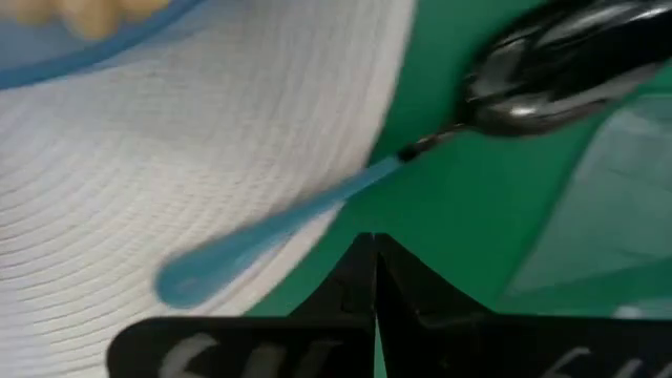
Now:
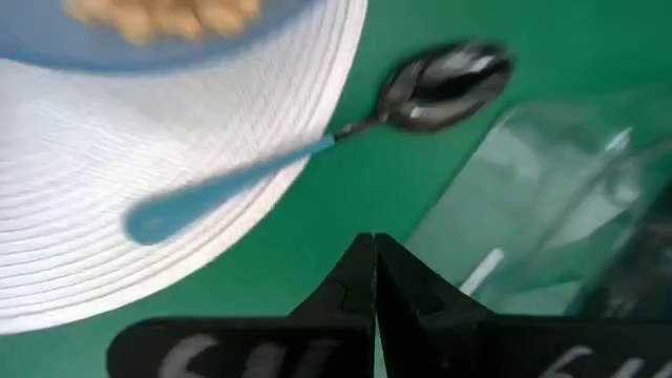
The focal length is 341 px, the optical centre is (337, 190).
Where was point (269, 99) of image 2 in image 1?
[308, 117]
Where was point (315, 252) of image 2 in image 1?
hidden
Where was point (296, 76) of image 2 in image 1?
[341, 80]
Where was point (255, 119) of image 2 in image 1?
[293, 145]
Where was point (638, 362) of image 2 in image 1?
on the gripper
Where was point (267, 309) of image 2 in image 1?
hidden
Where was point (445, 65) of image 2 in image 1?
[562, 30]
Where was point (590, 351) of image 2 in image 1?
on the gripper
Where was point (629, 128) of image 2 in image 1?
out of view
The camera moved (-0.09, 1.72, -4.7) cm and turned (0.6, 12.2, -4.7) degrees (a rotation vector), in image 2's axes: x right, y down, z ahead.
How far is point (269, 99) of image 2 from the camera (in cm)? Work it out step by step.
Same point in image 1: (308, 117)
Lens distortion: small
Corrected for the turn = (308, 117) rotated by (-0.6, -12.2, 4.7) degrees = (239, 113)
Shift in x = 239 - 269 = -30 px
Pixels from centre = 239 - 337 = -98 px
Depth = (focal length * move right - pixels from centre * move ahead) / shift = (341 * (-0.09) - (-98) * (-4.7)) / (-30) = (-30.69 - 460.6) / (-30) = -491.29 / (-30) = 16.4 cm
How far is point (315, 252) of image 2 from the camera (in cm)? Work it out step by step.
Same point in image 1: hidden, so can't triangulate
Estimated depth ≈ 19.8 cm
